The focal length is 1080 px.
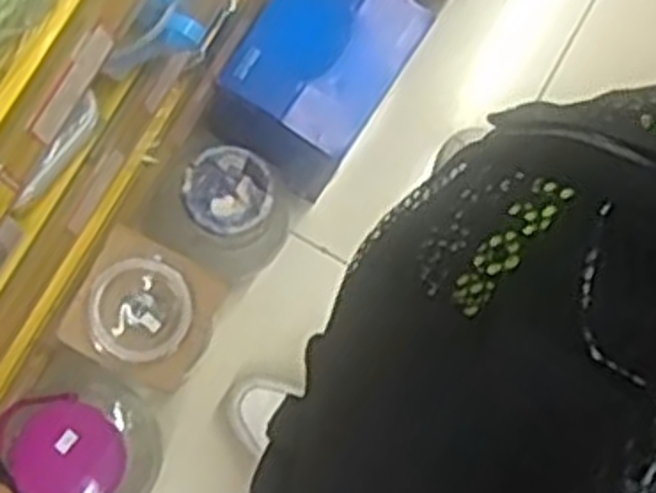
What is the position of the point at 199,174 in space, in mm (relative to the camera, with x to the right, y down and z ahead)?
(-144, -81, 1198)

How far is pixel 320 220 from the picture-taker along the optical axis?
1.438 metres

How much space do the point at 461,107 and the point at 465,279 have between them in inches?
48.69

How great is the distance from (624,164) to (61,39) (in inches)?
18.36

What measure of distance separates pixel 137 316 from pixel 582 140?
85.4 centimetres

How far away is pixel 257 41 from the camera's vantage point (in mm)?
1210

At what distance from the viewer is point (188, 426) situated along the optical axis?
1330 millimetres

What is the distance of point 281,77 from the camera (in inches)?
47.86

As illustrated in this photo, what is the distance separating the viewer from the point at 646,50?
5.211 ft

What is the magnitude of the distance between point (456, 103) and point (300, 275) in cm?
35.3

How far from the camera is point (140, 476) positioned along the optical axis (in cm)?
128.6

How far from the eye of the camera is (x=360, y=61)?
48.57 inches

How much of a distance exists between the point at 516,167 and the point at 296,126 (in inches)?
33.95

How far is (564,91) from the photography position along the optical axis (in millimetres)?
1589

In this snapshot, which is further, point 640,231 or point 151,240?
point 151,240

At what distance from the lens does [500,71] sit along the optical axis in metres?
1.559

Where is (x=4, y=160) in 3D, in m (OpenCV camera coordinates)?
(-0.212, -0.056, 0.689)

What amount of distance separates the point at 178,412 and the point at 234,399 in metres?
0.075

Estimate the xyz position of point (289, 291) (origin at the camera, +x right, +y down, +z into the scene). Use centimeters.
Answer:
(-5.1, 5.8, 140.7)
